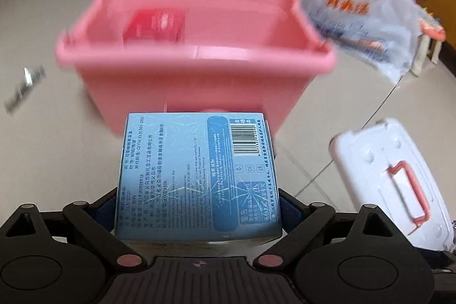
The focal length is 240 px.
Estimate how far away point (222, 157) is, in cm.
12.9
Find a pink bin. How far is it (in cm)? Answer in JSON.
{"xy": [195, 84], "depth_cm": 23.3}
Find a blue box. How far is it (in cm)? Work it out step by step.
Location: (197, 175)
Endpoints: (119, 178), (275, 177)
Size in the image = sqrt((275 - 119)**2 + (178 - 177)**2) = 156 px
True size ~ 8.3 cm
Depth = focal length * true size / size in the image = 240 * 8.3 / 156 = 12.8 cm
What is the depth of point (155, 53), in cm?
18.4
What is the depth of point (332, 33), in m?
0.479
